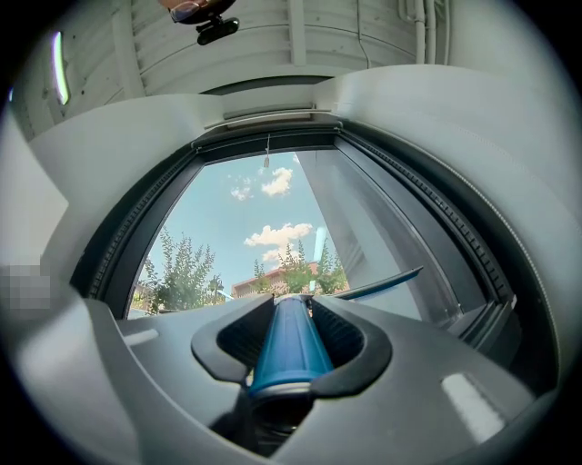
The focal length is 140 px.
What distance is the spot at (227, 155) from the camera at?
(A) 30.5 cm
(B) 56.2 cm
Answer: B
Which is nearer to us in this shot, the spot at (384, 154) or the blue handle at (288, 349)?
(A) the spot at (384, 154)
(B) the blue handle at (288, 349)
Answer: B
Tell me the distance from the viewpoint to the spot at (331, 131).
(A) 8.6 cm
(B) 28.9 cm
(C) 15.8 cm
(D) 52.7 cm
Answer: D
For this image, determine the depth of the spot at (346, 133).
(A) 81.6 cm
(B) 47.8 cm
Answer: B
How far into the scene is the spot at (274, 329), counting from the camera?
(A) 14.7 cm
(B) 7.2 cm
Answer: B
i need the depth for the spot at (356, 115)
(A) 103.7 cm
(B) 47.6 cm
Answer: B
